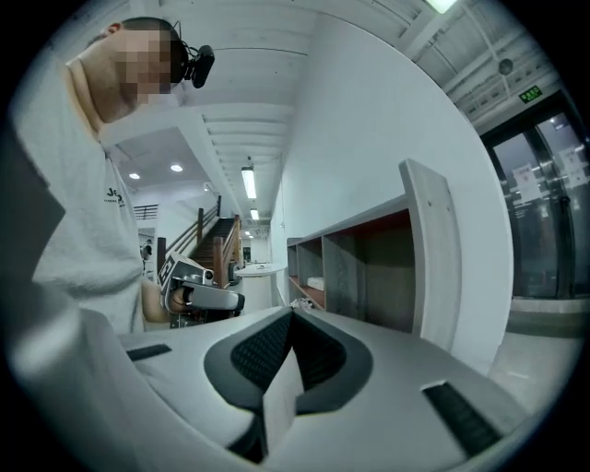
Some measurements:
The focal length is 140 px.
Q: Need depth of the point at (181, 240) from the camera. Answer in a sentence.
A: I'd estimate 309.5 centimeters.
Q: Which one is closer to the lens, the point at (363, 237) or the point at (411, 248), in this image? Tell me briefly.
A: The point at (411, 248), I think.
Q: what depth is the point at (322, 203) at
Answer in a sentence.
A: The depth is 68.8 centimeters.
